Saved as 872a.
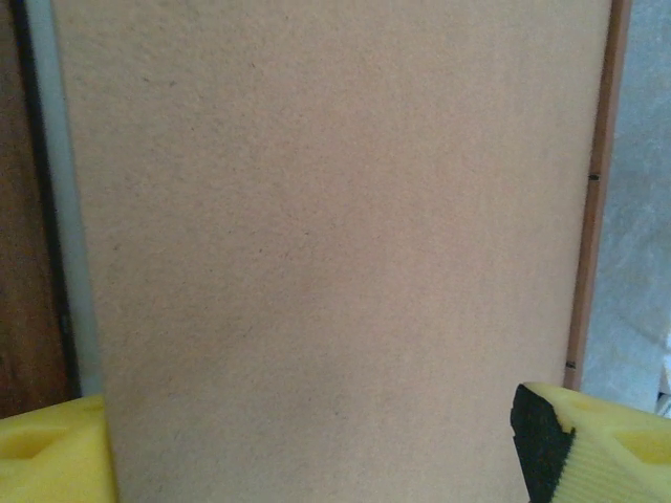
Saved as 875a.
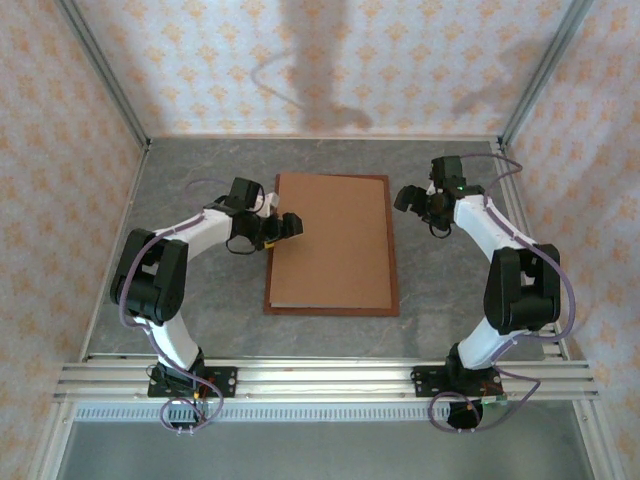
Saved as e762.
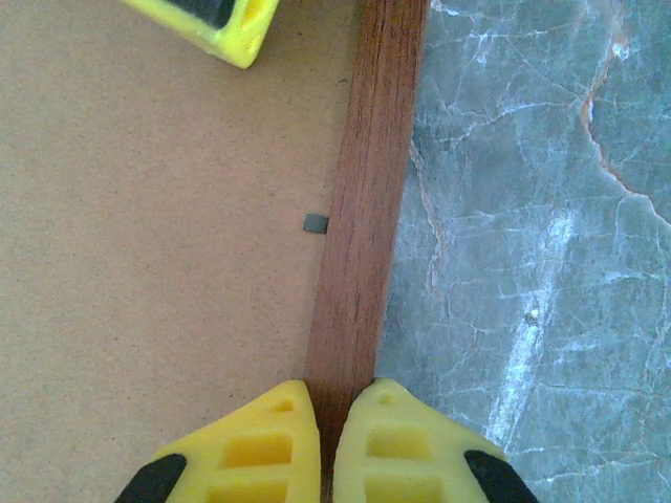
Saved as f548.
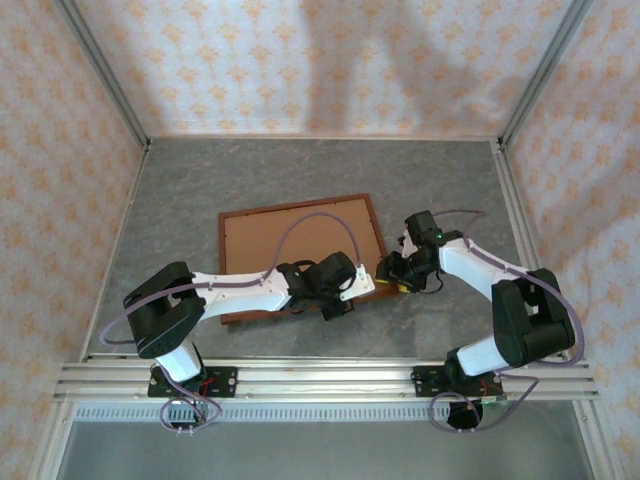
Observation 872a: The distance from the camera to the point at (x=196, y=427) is 3.9 in.
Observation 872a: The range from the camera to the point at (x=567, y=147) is 10.4 in.
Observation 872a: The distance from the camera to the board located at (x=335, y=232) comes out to 4.9 in.
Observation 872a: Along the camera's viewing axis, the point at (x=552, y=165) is 9.8 in out.
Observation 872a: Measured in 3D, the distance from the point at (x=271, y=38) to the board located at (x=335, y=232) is 2.2 in.
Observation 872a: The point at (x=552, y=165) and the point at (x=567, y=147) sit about 1.0 in from each other.
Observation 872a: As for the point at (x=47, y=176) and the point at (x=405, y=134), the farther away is the point at (x=405, y=134).
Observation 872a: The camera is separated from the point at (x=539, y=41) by 8.3 in.
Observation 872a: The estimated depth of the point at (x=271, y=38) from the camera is 3.9 in.
